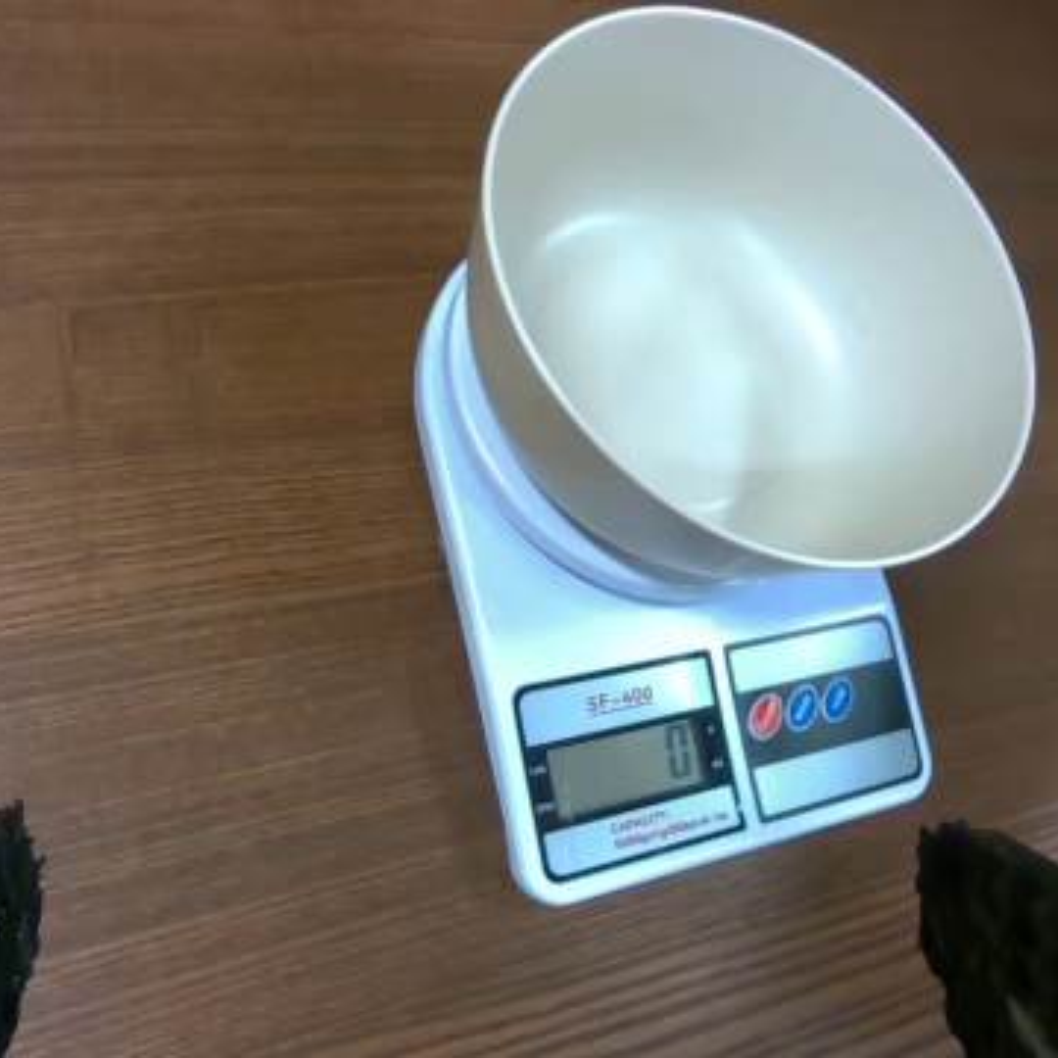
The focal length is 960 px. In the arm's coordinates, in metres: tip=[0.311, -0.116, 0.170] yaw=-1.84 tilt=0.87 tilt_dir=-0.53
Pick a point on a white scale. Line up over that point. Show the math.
White scale: pixel (697, 706)
Where the gripper would land: (298, 889)
Offset right in the image ≈ 0.113 m
Offset up in the image ≈ 0.054 m
Image right, in the arm's axes = (cos(yaw), sin(yaw)) = (cos(-1.84), sin(-1.84)) = (-0.266, -0.964)
Image up, in the arm's axes = (-sin(yaw), cos(yaw)) = (0.964, -0.266)
Move = offset right × image right + offset up × image up = 0.113 × (-0.266, -0.964) + 0.054 × (0.964, -0.266) = (0.022, -0.123) m
Goal = tip + move = (0.311, -0.116) + (0.022, -0.123) = (0.333, -0.239) m
Distance to move = √(0.022² + (-0.123)²) = 0.125 m
Lined up before the move (within 0.02 m)? 0.125 ≥ 0.02, so no
